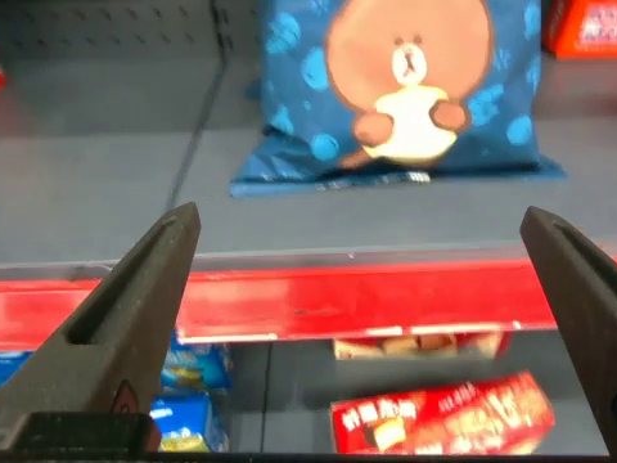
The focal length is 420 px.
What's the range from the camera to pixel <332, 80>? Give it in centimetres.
24.4 centimetres

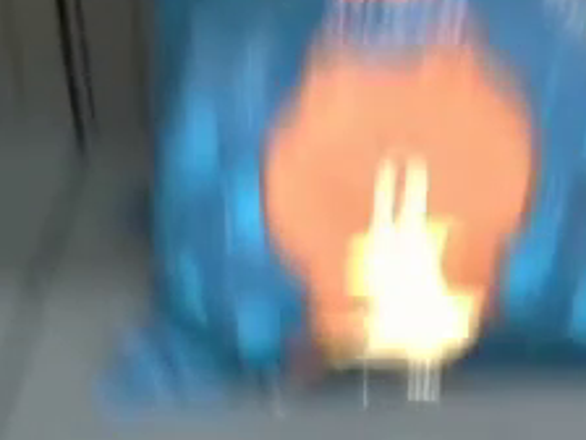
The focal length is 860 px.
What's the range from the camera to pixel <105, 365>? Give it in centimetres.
32.6 centimetres

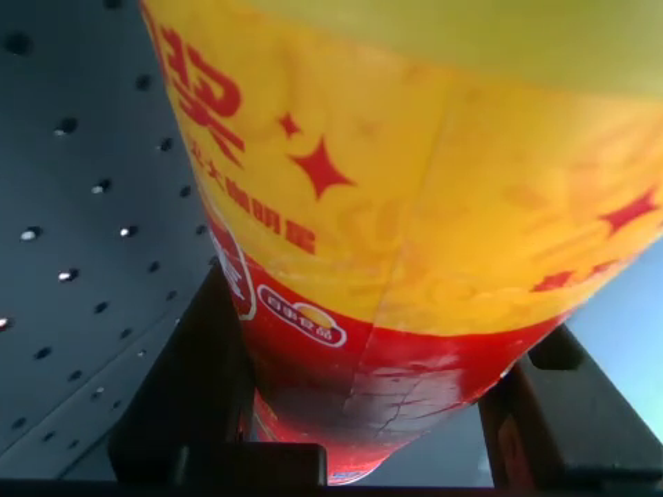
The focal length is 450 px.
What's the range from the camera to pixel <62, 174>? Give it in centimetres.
12.7 centimetres

